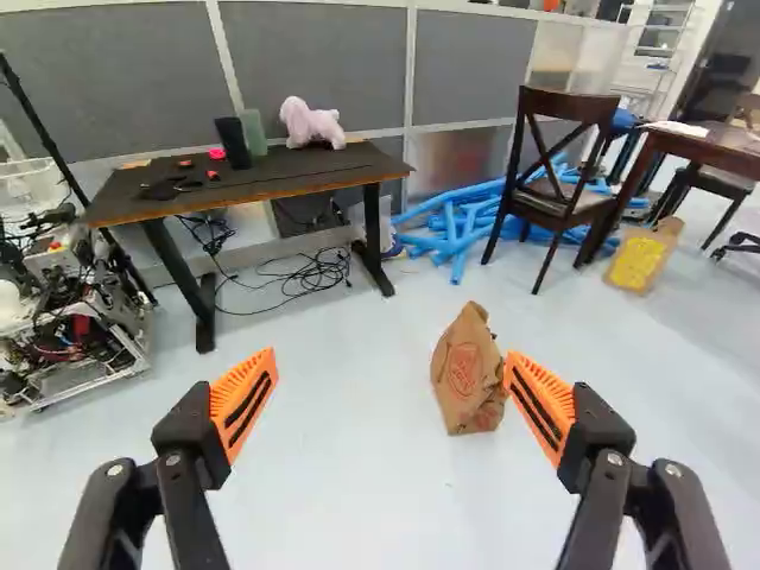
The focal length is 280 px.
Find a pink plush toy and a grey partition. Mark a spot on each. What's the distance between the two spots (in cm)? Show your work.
Pink plush toy: pixel (312, 122), depth ≈ 132.1 cm
Grey partition: pixel (315, 73), depth ≈ 132.9 cm
Offset across the image ≈ 24.8 cm
Depth offset = 132.9 - 132.1 = 0.8 cm
Distance = √(offset across the image² + depth offset²) = √(24.8² + 0.8²) = 24.8 cm
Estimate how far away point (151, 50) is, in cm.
106.9
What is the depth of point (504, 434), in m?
0.990
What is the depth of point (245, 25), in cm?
113.4
